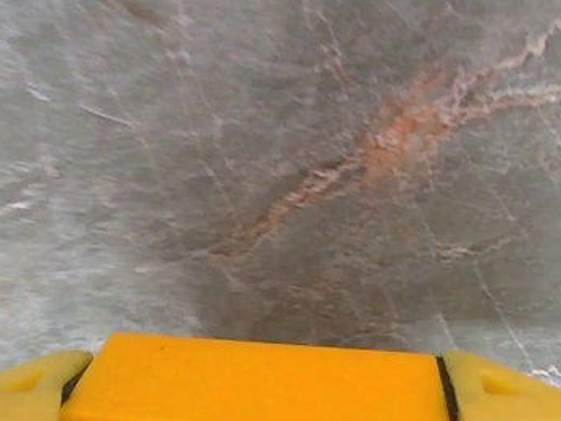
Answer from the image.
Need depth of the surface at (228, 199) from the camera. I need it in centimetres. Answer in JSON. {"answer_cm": 11.1}
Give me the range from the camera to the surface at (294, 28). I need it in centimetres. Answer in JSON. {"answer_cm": 10.0}
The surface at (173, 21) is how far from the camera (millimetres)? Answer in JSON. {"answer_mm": 103}
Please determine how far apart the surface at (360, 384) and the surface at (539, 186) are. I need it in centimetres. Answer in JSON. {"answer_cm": 4.6}
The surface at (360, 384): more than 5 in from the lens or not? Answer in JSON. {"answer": false}
